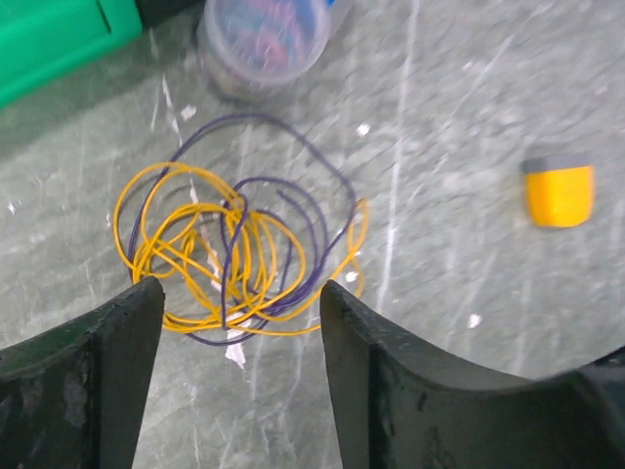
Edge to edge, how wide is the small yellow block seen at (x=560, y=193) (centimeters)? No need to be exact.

approximately 5 cm

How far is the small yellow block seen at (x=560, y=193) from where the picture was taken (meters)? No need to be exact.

approximately 0.30 m

